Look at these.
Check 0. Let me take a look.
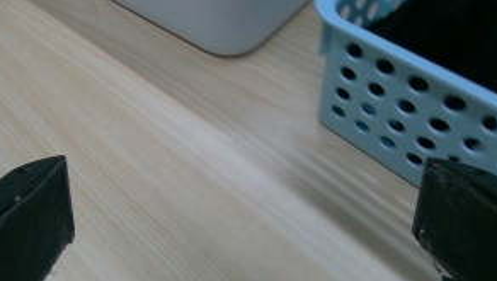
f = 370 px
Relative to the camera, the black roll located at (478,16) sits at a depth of seven inches.
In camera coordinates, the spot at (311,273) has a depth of seven inches.
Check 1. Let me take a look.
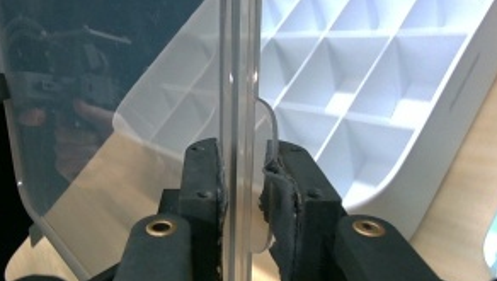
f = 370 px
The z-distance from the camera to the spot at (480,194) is ten inches.
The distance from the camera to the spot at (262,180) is four inches.
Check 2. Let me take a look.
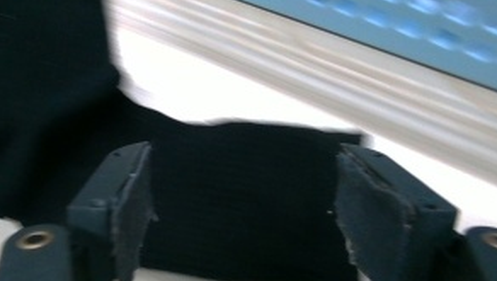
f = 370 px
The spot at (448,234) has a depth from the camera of three inches.
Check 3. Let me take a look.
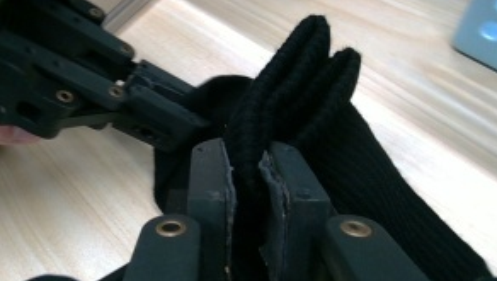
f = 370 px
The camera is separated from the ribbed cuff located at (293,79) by five inches.
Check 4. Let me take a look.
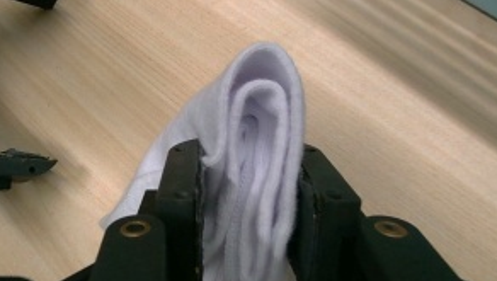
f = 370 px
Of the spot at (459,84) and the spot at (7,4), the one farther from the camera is the spot at (7,4).
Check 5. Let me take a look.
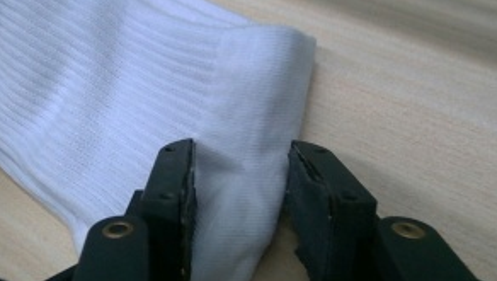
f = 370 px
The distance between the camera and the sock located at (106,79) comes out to four inches.
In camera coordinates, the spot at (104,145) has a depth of four inches.
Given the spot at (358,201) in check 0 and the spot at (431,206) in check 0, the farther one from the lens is the spot at (358,201) in check 0.
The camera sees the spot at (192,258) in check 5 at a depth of three inches.
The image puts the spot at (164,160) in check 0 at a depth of nine inches.
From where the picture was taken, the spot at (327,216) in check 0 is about eight inches away.
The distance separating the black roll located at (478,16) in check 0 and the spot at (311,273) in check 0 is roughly five inches.
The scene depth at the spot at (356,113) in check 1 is ten inches.
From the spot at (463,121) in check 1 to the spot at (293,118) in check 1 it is four inches.
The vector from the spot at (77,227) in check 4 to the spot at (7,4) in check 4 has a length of six inches.
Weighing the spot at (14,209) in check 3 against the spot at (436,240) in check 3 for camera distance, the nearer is the spot at (436,240) in check 3.
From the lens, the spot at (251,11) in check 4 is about seven inches away.
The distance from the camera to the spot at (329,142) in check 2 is seven inches.
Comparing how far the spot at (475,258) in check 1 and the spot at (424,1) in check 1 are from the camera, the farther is the spot at (424,1) in check 1.
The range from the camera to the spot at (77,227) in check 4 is seven inches.
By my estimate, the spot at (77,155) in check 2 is seven inches from the camera.
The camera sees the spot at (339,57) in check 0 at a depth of seven inches.
